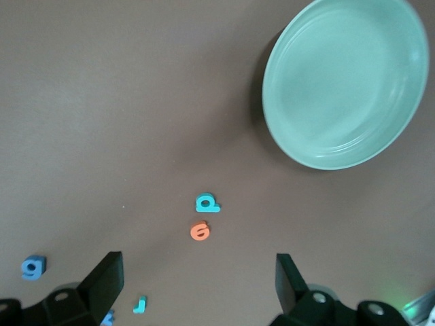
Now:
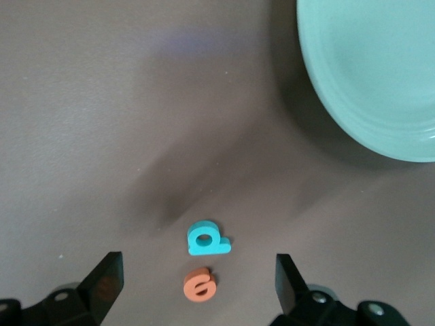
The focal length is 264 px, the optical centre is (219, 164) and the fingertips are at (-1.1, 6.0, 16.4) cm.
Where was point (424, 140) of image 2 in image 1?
[329, 157]
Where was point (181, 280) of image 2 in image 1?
[189, 226]
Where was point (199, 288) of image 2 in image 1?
[199, 232]
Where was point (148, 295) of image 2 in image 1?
[169, 234]
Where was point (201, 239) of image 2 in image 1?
[203, 202]
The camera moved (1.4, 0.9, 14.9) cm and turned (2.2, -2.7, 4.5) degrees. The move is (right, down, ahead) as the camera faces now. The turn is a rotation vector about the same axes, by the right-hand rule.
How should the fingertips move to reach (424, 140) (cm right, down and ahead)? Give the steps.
Same point in image 1: (329, 157)
Lens distortion: small
With the camera's turn undone = (329, 157) rotated by (-2.2, 2.7, -4.5) degrees = (343, 158)
Disparity in x = 343 - 424 = -81 px
Pixels from centre = 343 - 219 = 124 px
Depth = (focal length * move right - pixels from centre * move ahead) / disparity = (264 * 1.4 - 124 * 14.9) / (-81) = (369.6 - 1847.6) / (-81) = -1478 / (-81) = 18.2 cm
Right of the camera ~ 14.3 cm
Down from the camera ~ -1.7 cm
From the fingertips = (right, down, depth) - fingertips = (14.3, -1.7, 18.2) - (-1.1, 6.0, 16.4) = (15.4, -7.7, 1.8) cm
Is that point where the fingertips would close? no
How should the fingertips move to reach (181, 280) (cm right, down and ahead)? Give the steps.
Same point in image 1: (189, 226)
Lens distortion: small
With the camera's turn undone = (189, 226) rotated by (-2.2, 2.7, -4.5) degrees = (207, 238)
Disparity in y = 238 - 280 = -42 px
Pixels from centre = 238 - 164 = 74 px
Depth = (focal length * move down - pixels from centre * move ahead) / disparity = (264 * 0.9 - 74 * 14.9) / (-42) = (237.6 - 1102.6) / (-42) = -865 / (-42) = 20.6 cm
Right of the camera ~ -3.0 cm
Down from the camera ~ 9.2 cm
From the fingertips = (right, down, depth) - fingertips = (-3.0, 9.2, 20.6) - (-1.1, 6.0, 16.4) = (-1.9, 3.2, 4.2) cm
Is that point where the fingertips would close? no
